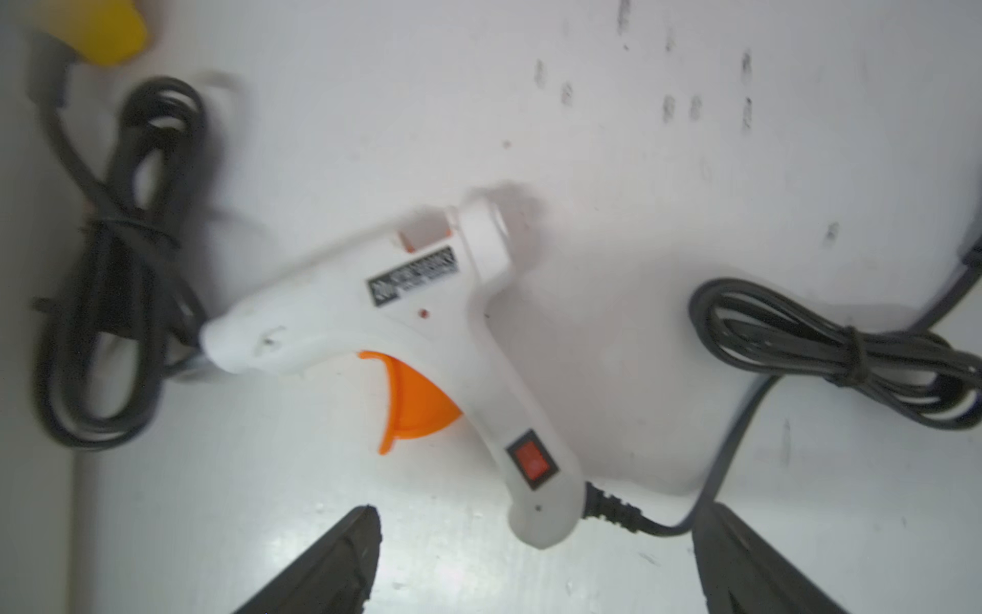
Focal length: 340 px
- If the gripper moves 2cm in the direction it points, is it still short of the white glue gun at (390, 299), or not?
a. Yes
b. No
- a.
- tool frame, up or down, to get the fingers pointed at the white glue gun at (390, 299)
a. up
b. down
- a.
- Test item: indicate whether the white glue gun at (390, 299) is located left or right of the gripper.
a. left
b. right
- a.
